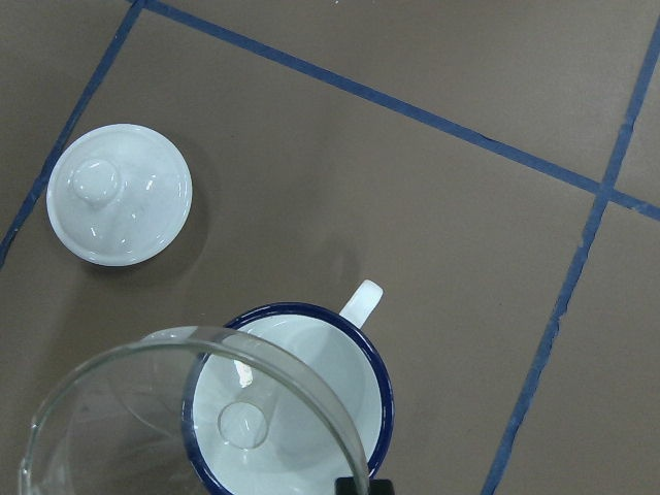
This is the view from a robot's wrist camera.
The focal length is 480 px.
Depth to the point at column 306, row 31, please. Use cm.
Approx. 38.2 cm

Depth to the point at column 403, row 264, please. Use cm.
Approx. 35.4 cm

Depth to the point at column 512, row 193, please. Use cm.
Approx. 36.1 cm

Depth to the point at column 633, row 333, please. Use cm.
Approx. 34.4 cm

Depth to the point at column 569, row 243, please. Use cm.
Approx. 35.5 cm

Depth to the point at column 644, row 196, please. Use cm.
Approx. 35.9 cm

